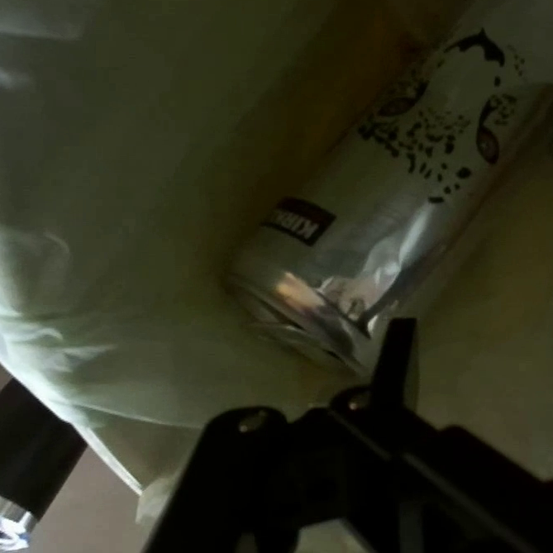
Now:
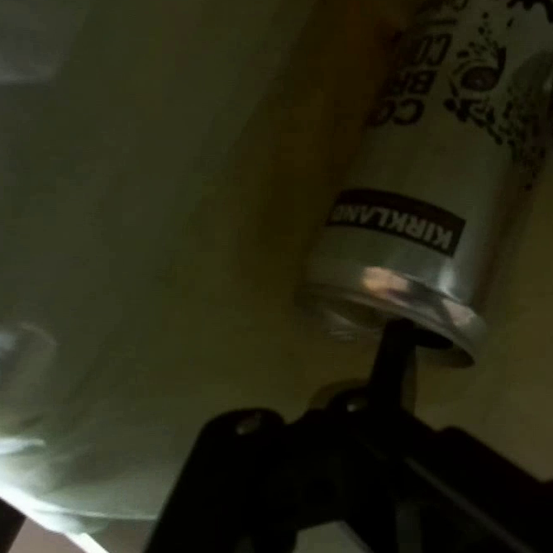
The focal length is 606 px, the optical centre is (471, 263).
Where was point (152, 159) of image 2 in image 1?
[163, 121]
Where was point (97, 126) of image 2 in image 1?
[116, 89]
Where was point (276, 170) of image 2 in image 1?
[283, 145]
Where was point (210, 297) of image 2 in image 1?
[209, 242]
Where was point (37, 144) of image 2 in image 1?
[66, 97]
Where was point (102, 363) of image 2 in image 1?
[108, 277]
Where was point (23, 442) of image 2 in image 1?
[42, 330]
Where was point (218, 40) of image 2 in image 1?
[231, 30]
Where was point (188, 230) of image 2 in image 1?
[192, 183]
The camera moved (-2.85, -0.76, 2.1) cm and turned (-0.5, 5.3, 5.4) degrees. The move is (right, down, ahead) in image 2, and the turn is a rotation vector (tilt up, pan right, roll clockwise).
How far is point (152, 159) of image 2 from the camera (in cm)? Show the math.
Same point in image 1: (163, 121)
Lens distortion: small
Without the rotation = (163, 121) rotated by (0.5, -5.3, -5.4) degrees = (75, 142)
Shift in x = 75 - 152 = -77 px
Pixels from centre = 75 - 471 = -396 px
Depth = (focal length × move right - pixels from centre × move ahead) / shift = (606 × (-2.85) - (-396) × 2.1) / (-77) = (-1727.1 - (-831.6)) / (-77) = -895.5 / (-77) = 11.6 cm
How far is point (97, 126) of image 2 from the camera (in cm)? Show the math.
Same point in image 1: (116, 89)
Lens distortion: small
Without the rotation = (116, 89) rotated by (0.5, -5.3, -5.4) degrees = (19, 111)
Shift in x = 19 - 97 = -78 px
Pixels from centre = 19 - 471 = -452 px
Depth = (focal length × move right - pixels from centre × move ahead) / shift = (606 × (-2.85) - (-452) × 2.1) / (-78) = (-1727.1 - (-949.2)) / (-78) = -777.9 / (-78) = 10.0 cm
